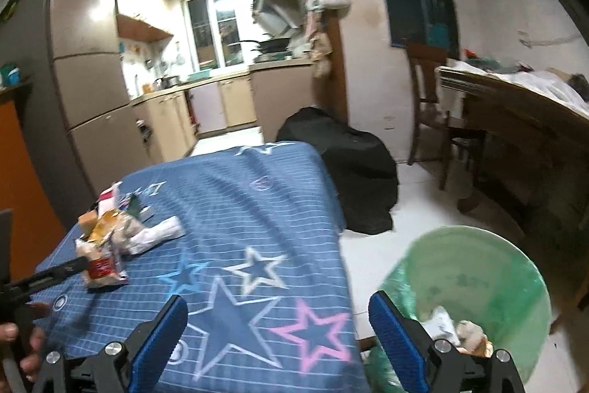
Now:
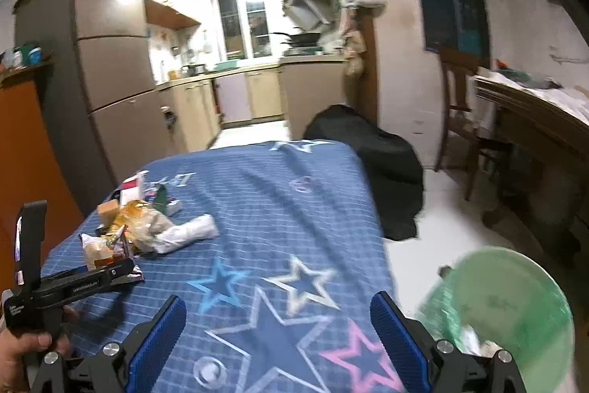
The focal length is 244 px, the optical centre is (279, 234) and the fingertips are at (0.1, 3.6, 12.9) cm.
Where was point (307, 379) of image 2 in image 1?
[257, 352]
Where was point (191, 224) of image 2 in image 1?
[160, 226]
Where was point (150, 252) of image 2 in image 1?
[125, 254]
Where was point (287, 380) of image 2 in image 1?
[240, 354]
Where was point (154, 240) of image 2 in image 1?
[127, 242]
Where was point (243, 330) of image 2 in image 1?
[202, 313]
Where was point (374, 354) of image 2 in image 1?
[321, 328]
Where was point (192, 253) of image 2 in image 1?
[161, 252]
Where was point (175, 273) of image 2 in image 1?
[147, 270]
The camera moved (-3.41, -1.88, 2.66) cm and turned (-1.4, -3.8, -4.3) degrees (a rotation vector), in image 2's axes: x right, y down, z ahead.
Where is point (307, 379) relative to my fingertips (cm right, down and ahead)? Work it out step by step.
In image 1: (257, 352)
Lens distortion: too large to triangulate
Depth by eye ≈ 16.5 cm
Right of the camera ≈ 2.2 cm
Down from the camera ≈ 11.3 cm
Offset = (right, down, depth) − fingertips = (2.2, 11.3, 16.5) − (0.1, 3.6, 12.9) = (2.1, 7.7, 3.6) cm
Between the fingers? no
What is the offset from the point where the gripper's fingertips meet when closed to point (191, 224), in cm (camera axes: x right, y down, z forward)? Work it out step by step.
In image 1: (160, 226)
Lens distortion: too large to triangulate
Depth by eye ≈ 30.6 cm
Right of the camera ≈ -11.6 cm
Down from the camera ≈ -1.3 cm
Offset = (right, down, depth) − fingertips = (-11.6, -1.3, 30.6) − (0.1, 3.6, 12.9) = (-11.7, -4.9, 17.7) cm
Between the fingers? no
